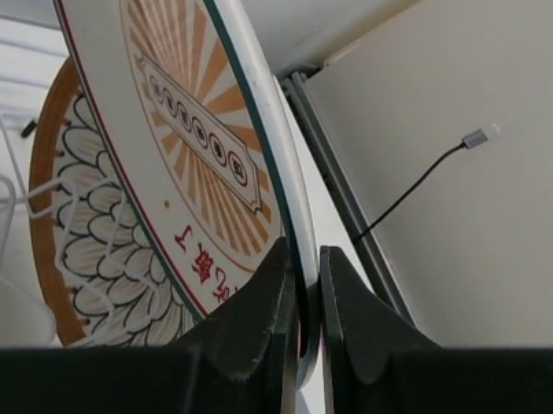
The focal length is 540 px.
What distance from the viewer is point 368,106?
88.9cm

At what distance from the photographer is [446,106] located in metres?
0.817

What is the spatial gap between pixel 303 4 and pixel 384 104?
225 mm

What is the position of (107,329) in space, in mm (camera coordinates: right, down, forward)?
(-97, 71, 325)

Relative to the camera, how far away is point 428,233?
2.800 feet

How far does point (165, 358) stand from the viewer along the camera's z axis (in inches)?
1.50

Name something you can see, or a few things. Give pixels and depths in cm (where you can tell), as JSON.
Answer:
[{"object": "cable", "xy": [475, 139]}, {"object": "sunburst plate", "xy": [190, 113], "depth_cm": 18.3}, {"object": "lattice plate", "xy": [93, 243], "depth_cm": 33.0}]

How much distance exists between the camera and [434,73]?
0.822 metres

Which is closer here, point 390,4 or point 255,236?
point 255,236

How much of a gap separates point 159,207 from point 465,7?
0.714 meters

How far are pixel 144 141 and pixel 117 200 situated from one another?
0.118 meters

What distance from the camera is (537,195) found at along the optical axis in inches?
29.76

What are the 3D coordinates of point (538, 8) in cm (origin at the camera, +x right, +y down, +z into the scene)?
(37.4, -28.3, 72.6)

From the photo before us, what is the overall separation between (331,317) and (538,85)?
2.509 ft

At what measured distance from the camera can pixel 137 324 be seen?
1.052 feet

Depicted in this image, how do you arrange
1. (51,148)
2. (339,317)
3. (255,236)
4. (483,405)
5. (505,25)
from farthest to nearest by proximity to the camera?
(505,25) → (51,148) → (255,236) → (339,317) → (483,405)

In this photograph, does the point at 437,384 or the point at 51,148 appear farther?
the point at 51,148

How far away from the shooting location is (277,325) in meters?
0.090
